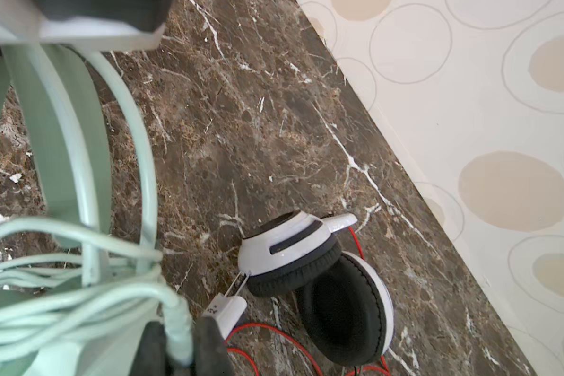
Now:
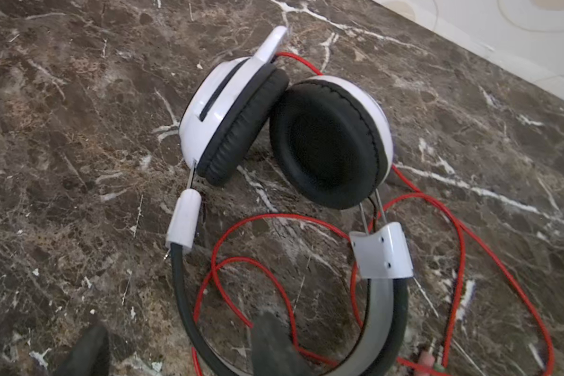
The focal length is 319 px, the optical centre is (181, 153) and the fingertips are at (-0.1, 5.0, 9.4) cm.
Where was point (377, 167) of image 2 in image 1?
[373, 354]
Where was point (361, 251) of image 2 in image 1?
out of view
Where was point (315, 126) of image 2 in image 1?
[342, 293]
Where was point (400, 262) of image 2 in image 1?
out of view
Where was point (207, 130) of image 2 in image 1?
[272, 263]
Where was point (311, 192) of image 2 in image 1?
[313, 332]
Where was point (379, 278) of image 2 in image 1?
out of view
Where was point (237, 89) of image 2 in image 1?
[307, 248]
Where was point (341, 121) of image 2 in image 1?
[365, 310]
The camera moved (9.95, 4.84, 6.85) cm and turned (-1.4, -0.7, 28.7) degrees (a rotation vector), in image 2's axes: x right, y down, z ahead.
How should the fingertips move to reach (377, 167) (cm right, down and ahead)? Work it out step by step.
Same point in image 1: (373, 354)
Lens distortion: small, but non-square pixels can throw off triangulation
Depth ≈ 21.6 cm
Right of the camera = (x - centre x) × depth / focal length = (377 - 181) × 21.6 / 319 = 13.3 cm
Down from the camera = (y - centre y) × depth / focal length = (167 - 153) × 21.6 / 319 = 0.9 cm
From the fingertips = (right, down, depth) - fingertips = (13.3, 0.9, 21.6) - (-0.1, 5.0, 9.4) = (13.4, -4.1, 12.2) cm
Between the fingers? no
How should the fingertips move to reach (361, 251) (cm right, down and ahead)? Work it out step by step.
Same point in image 1: out of view, so can't triangulate
Depth ≈ 24.4 cm
Right of the camera ≈ 13.8 cm
Down from the camera ≈ 7.0 cm
From the fingertips = (right, down, depth) - fingertips = (13.8, 7.0, 24.4) - (-0.1, 5.0, 9.4) = (13.9, 2.0, 15.0) cm
Between the fingers? no
